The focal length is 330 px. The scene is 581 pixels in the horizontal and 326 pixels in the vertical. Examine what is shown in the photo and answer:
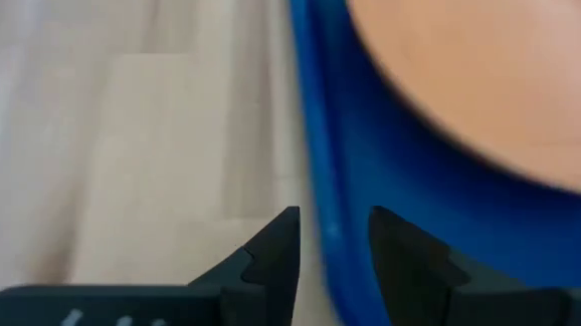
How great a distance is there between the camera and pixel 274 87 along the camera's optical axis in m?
0.182

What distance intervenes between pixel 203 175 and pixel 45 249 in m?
0.073

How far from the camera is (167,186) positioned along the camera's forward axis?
0.516 feet

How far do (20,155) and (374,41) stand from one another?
18.1cm

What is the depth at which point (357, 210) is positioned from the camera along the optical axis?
0.509 feet

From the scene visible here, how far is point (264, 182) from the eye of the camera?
0.527 feet

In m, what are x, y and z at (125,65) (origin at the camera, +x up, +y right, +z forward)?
(0.054, -0.091, 0.182)

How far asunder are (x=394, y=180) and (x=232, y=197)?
0.080 metres

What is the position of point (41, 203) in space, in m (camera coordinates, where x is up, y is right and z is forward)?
(-0.018, -0.113, 0.151)

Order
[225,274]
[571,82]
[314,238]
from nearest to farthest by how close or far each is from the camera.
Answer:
1. [225,274]
2. [314,238]
3. [571,82]

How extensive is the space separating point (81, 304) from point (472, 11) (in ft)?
0.809

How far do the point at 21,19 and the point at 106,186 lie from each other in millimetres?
118

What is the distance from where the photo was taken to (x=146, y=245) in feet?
0.480

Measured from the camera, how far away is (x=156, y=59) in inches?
7.26

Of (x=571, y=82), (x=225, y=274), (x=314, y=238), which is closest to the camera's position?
(x=225, y=274)

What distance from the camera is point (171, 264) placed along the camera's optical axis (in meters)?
0.144

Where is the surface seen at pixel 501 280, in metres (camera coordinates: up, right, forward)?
(-0.022, 0.039, 0.059)

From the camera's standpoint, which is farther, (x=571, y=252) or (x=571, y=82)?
(x=571, y=82)

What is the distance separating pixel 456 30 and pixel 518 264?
0.139 meters

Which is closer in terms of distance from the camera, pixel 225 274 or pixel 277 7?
pixel 225 274

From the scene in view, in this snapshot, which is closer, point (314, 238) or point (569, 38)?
point (314, 238)

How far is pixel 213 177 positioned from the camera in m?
0.160

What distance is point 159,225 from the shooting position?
15.0 cm
